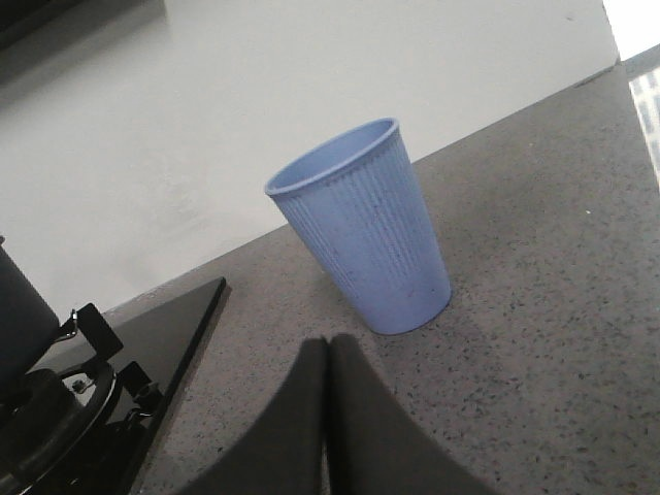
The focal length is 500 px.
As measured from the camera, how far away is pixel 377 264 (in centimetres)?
26.0

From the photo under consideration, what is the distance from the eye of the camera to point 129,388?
37.9 cm

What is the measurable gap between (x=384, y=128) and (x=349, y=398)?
0.219 m

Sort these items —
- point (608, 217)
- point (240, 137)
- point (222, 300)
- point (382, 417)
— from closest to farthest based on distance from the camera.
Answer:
point (382, 417) → point (608, 217) → point (222, 300) → point (240, 137)

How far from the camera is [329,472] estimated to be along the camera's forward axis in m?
0.102

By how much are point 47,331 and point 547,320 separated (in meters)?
0.336

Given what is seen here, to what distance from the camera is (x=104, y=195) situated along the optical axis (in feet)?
1.954

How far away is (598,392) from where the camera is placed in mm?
191

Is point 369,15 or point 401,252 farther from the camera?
point 369,15

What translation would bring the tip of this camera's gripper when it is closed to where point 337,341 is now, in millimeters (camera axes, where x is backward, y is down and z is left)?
(9, -9, 0)

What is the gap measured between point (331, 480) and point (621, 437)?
0.122m

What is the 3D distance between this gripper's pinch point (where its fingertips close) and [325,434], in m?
0.031

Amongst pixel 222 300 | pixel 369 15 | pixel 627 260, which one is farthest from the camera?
pixel 369 15

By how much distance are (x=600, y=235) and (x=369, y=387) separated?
23.7 cm

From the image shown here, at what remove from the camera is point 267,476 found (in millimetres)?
63

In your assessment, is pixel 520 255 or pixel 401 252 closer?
pixel 401 252

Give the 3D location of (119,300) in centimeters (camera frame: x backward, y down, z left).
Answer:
(-64.3, 8.1, 27.2)

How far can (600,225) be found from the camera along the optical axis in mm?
287

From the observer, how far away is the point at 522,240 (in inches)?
12.28

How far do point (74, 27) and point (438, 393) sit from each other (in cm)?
52.8

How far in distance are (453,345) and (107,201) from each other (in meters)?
0.484

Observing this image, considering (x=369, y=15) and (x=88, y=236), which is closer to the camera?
(x=369, y=15)

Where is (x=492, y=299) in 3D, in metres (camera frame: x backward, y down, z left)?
(-0.272, 0.034, -0.085)

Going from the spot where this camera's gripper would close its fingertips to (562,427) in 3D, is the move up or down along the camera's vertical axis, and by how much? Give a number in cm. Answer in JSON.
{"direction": "down", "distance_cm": 3.7}

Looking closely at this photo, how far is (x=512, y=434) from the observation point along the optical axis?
0.630 feet

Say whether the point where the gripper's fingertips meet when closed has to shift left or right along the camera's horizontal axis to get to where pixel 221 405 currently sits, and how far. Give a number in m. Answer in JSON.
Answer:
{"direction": "left", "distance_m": 0.070}

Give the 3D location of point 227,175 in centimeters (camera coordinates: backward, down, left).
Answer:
(-58.7, -7.1, 12.4)
